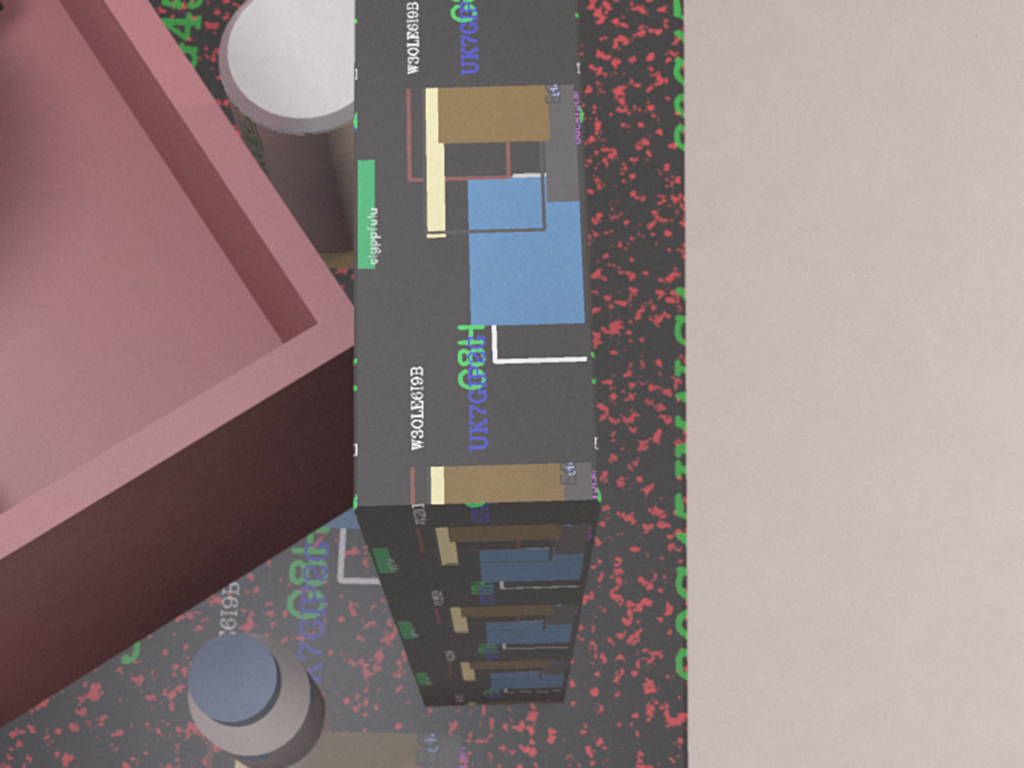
straight-line distance the box near (474,340) to the can near (298,107):
263mm
the bottle near (257,701) vs pixel (811,686) farther:
Pixel (811,686)
the can near (298,107)-the box near (474,340) closer to camera:
The box
farther from camera (pixel (1,188) vs pixel (445,360)):
Pixel (1,188)
estimated depth of pixel (61,625):
616mm
closest to lens, pixel (478,474) or pixel (85,360):
Pixel (478,474)
